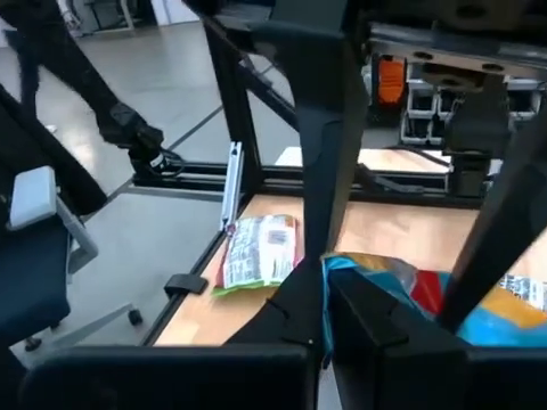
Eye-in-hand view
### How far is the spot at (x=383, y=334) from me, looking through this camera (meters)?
roughly 0.060 m

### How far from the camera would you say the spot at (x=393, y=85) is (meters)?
roughly 2.392 m

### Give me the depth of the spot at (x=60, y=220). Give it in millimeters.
roughly 1201 mm

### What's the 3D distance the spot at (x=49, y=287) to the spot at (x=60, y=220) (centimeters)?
roughly 27.2 cm

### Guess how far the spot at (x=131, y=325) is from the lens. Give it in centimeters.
roughly 153.1 cm

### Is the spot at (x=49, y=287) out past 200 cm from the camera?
no

